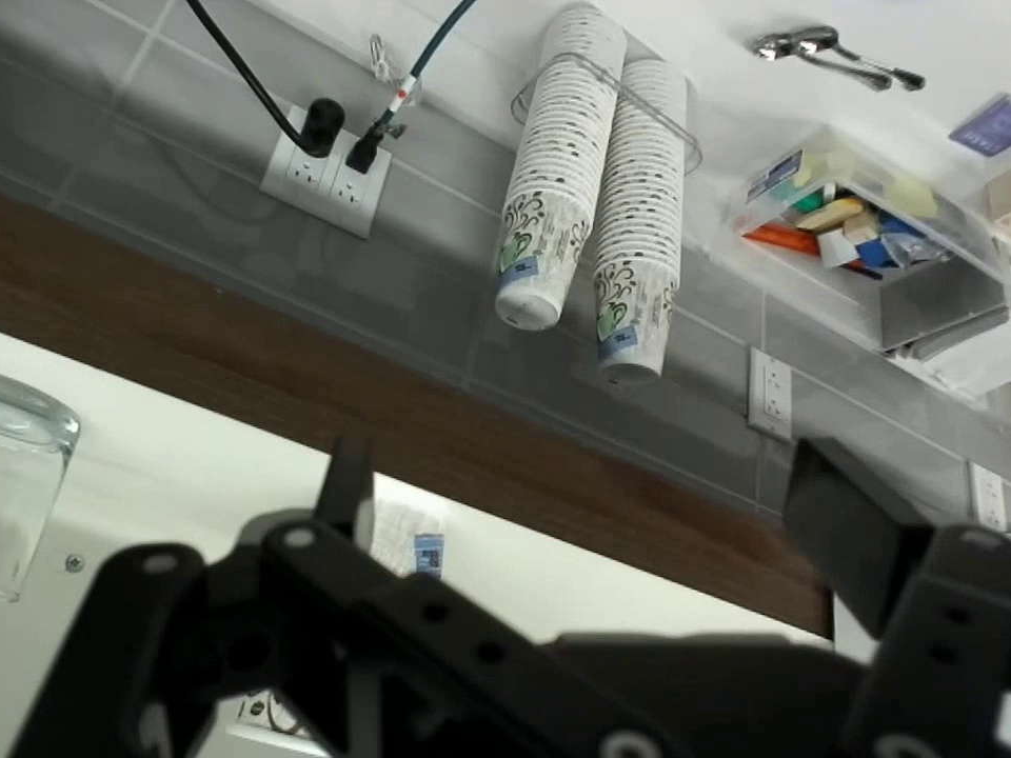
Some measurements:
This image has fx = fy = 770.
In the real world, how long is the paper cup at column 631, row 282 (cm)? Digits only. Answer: 12.4
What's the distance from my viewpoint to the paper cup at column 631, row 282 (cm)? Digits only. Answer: 75.9
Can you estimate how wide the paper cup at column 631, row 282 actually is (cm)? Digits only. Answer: 7.0
